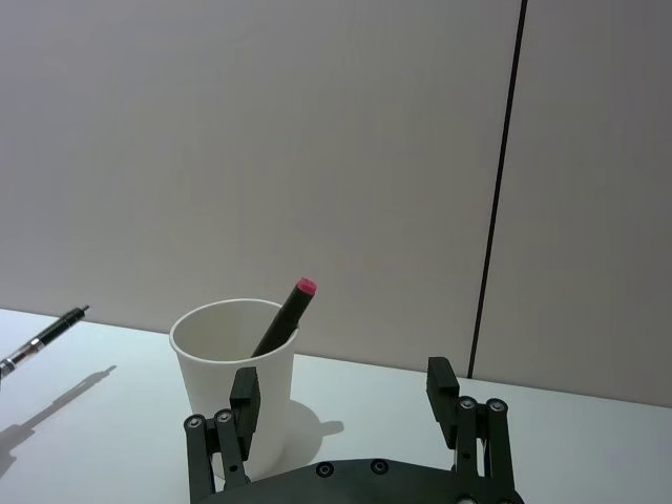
Operator: Pick the nearer of point (559, 455) and point (228, 176). Tell me briefly.
Robot: Point (559, 455) sits closer.
Operator: Say the depth of point (523, 68). (in inches) Tell me briefly.
Robot: Looks like 12.8 inches.
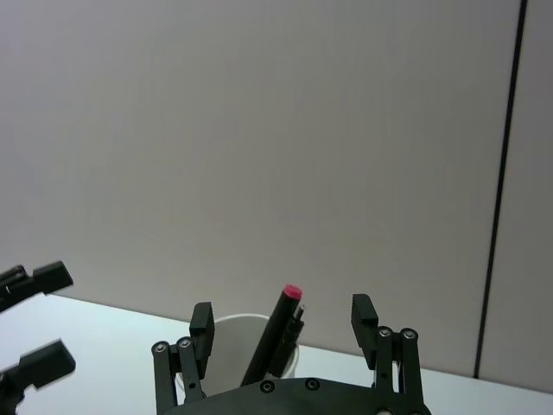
Operator: Pick the nearer of point (547, 288) and point (111, 294). Tell me briefly.
Robot: Point (547, 288) sits closer.
Operator: Say the depth of point (196, 185). (in inches) Tell me briefly.
Robot: Looks like 15.5 inches.
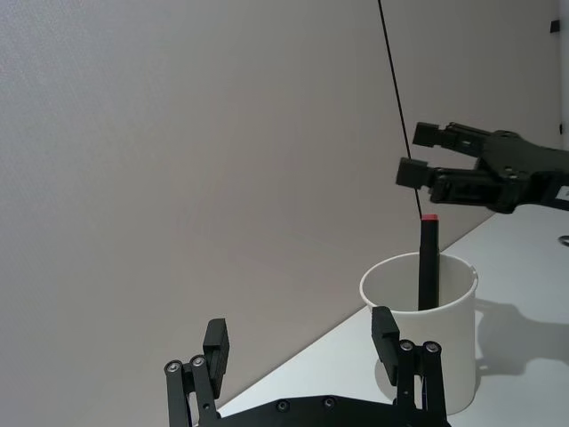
Operator: Pick the nearer of point (60, 372) and point (184, 341). Tell me briefly.
Robot: Point (60, 372) sits closer.
Operator: Say the depth of point (368, 197). (in inches) Tell me briefly.
Robot: Looks like 17.5 inches.
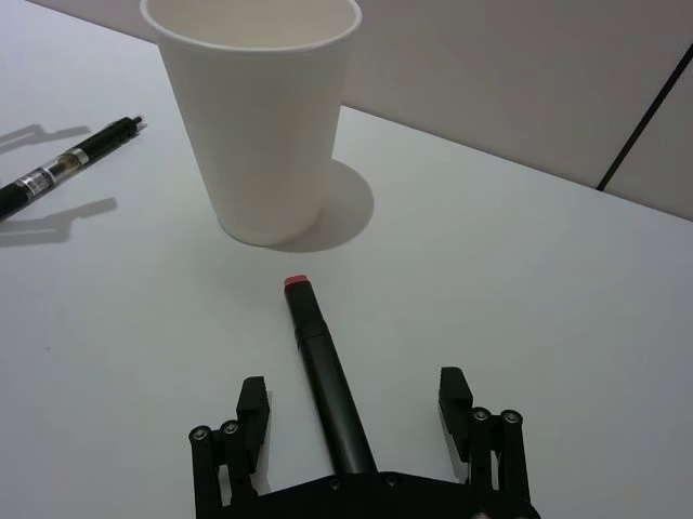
Operator: Pick the nearer of point (213, 133) and point (168, 124). Tell me briefly.
Robot: Point (213, 133) sits closer.
Operator: Say the depth of point (349, 283). (in inches) Tell me briefly.
Robot: Looks like 9.3 inches.
